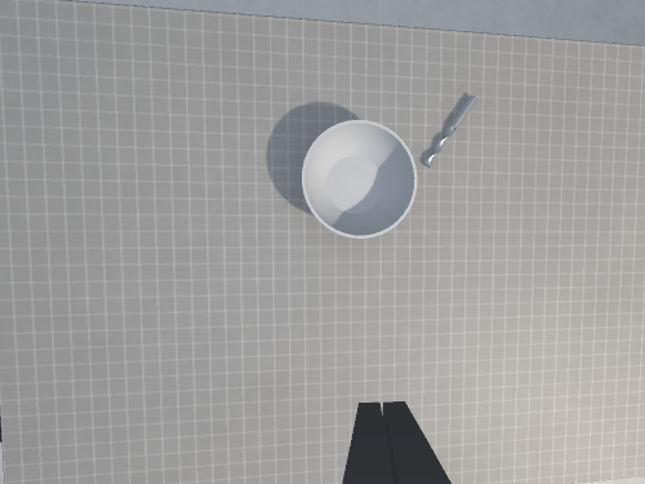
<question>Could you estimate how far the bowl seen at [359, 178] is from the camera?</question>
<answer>roughly 390 mm</answer>
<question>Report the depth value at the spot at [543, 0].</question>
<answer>roughly 1201 mm</answer>
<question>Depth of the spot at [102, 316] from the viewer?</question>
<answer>roughly 376 mm</answer>
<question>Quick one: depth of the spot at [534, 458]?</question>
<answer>roughly 415 mm</answer>
